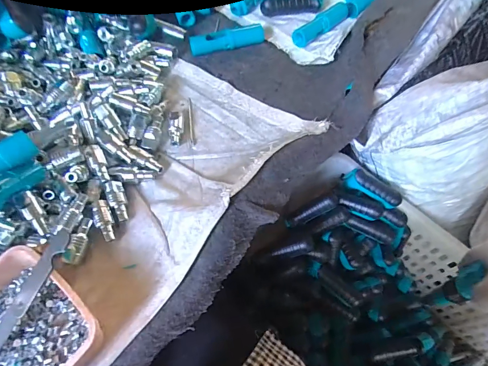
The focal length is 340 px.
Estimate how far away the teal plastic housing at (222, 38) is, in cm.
55.1
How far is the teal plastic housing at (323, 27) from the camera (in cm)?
58.0
